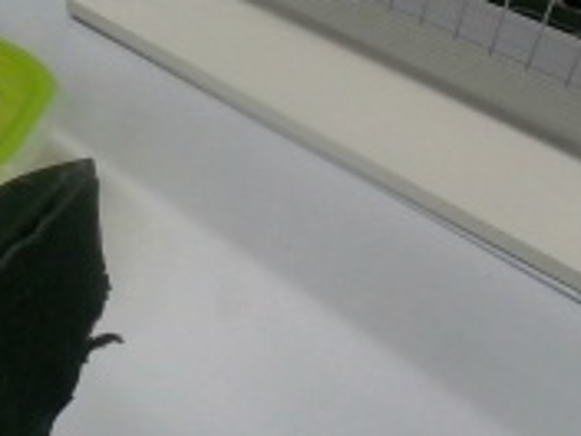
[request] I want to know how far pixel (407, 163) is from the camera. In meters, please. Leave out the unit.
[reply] 0.342
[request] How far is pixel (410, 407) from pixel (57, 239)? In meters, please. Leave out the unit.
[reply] 0.196
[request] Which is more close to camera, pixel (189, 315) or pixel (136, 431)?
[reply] pixel (136, 431)
